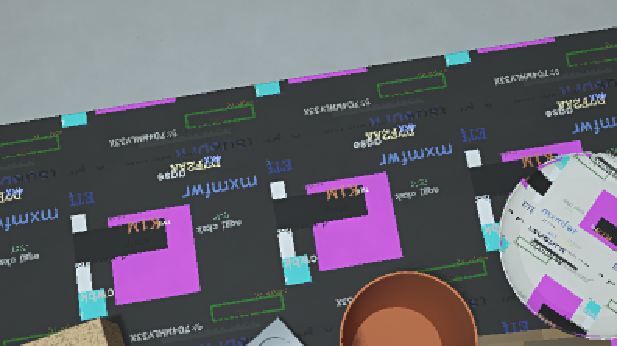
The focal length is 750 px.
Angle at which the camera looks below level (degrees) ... 72
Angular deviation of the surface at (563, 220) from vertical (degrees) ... 90
